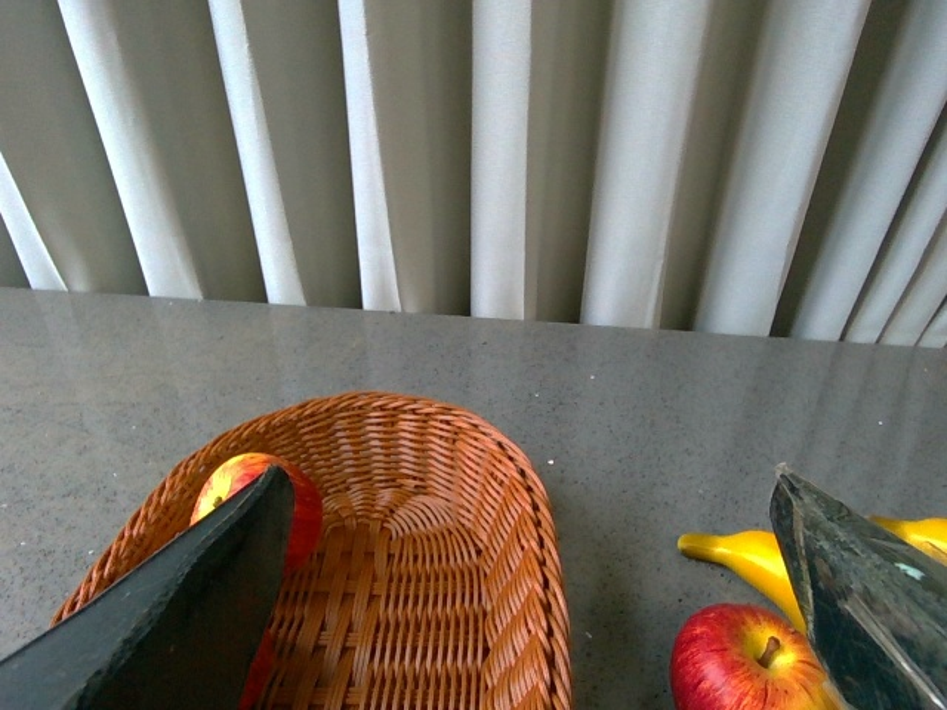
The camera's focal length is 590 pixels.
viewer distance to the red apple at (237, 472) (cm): 33
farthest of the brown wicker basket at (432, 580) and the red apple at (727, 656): brown wicker basket
